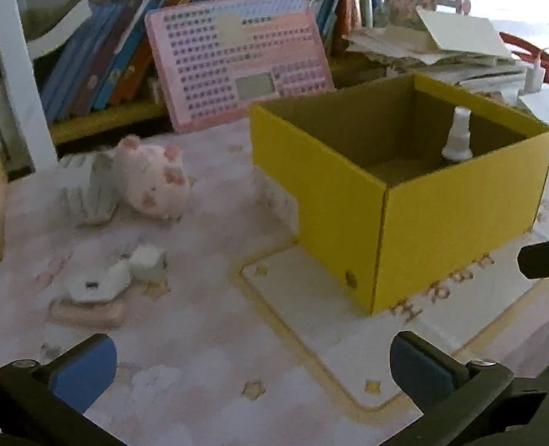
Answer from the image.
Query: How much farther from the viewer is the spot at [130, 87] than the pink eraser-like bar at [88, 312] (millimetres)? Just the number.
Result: 375
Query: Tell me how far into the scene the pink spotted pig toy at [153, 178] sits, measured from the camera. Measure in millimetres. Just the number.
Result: 456
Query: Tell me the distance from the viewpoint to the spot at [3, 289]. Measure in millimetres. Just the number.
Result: 396
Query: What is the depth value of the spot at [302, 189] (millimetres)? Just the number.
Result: 392
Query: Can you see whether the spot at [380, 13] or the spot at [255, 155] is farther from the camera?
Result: spot at [380, 13]
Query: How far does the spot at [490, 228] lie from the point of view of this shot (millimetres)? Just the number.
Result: 379
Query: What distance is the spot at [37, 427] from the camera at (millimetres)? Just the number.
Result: 68
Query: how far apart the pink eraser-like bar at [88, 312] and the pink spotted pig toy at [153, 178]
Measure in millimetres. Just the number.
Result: 167
